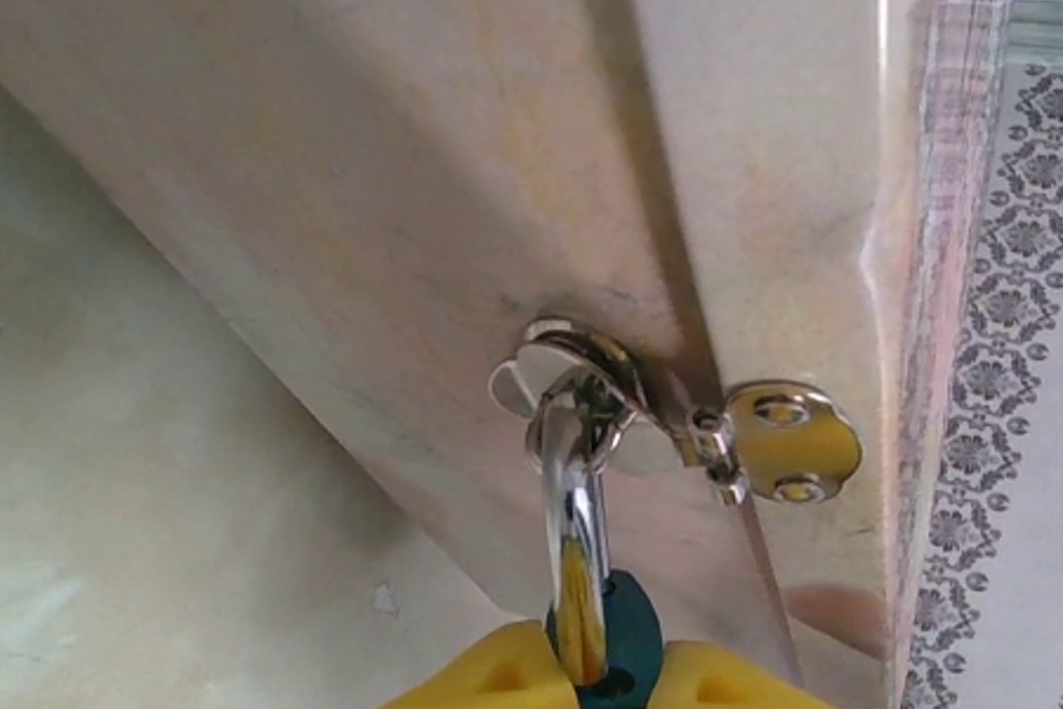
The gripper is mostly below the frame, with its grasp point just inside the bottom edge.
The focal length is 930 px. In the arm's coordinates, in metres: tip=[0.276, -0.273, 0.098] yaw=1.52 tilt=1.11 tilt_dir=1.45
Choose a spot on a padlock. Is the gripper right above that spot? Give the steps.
Padlock: at (623, 639)
Where the gripper would land: (72, 471)
Error right in the picture: about -0.003 m
Error up in the picture: about 0.011 m, after correcting for the viewing angle (in raw pixels, the point is below the landing spot)
Picture right, in the arm's axes = (cos(yaw), sin(yaw)) = (cos(1.52), sin(1.52)) = (0.051, 0.999)
Picture up, in the arm's axes = (-sin(yaw), cos(yaw)) = (-0.999, 0.051)
Move = error right * picture right + error up * picture up = -0.003 * (0.051, 0.999) + 0.011 * (-0.999, 0.051) = (-0.011, -0.002) m
New position = tip + move = (0.276, -0.273) + (-0.011, -0.002) = (0.265, -0.275) m
Distance to move = sqrt((-0.011)^2 + (-0.002)^2) = 0.011 m
Lined up (within 0.02 m)? 0.011 < 0.02, so yes
